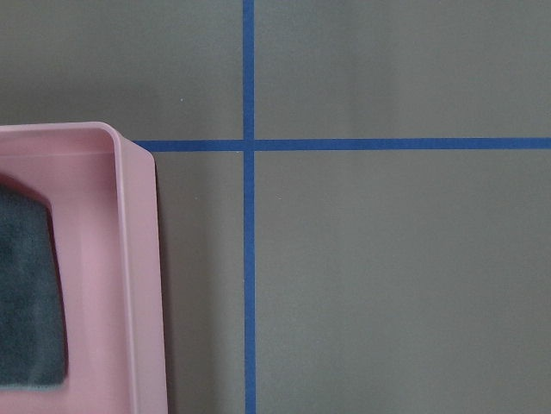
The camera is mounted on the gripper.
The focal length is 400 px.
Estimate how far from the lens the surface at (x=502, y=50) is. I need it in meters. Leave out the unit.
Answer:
0.355
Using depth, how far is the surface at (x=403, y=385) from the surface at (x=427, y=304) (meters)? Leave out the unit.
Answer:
0.081
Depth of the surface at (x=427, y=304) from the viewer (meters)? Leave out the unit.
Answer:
0.368
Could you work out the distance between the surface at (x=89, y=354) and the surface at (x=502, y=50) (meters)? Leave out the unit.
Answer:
0.469
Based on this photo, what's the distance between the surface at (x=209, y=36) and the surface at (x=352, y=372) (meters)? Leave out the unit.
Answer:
0.334
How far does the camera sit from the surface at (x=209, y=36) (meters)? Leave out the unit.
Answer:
0.357
